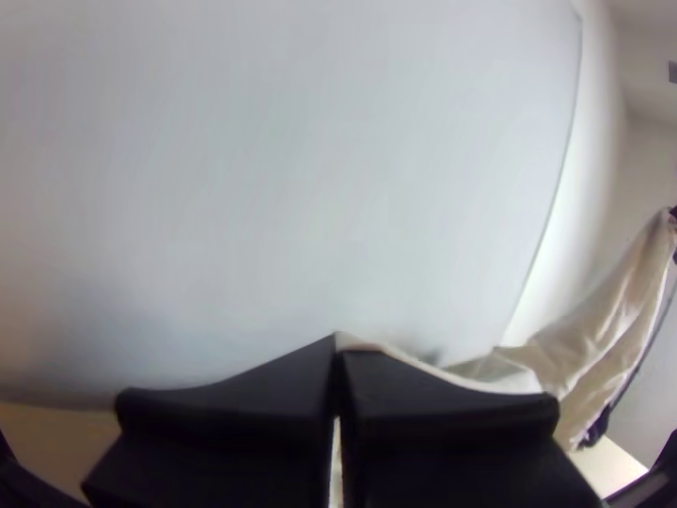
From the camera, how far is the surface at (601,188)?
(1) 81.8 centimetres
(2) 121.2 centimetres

(2)

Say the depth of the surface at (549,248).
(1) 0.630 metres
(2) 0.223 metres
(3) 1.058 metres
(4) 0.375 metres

(3)

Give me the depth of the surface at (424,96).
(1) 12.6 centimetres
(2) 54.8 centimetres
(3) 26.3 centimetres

(2)

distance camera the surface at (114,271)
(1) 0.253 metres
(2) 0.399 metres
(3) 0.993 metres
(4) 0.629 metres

(2)

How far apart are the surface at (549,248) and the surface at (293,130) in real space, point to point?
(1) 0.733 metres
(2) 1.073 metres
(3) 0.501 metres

(2)

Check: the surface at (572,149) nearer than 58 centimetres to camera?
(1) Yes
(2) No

(2)

